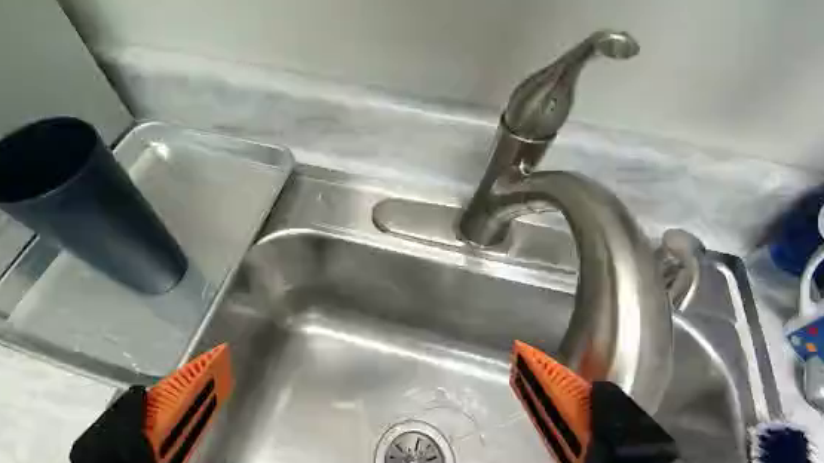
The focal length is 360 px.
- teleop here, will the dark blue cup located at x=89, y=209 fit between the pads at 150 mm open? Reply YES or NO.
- YES
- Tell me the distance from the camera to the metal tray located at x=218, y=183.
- 463 mm
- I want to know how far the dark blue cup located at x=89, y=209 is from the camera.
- 265 mm
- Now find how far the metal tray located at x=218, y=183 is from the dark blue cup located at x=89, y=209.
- 210 mm
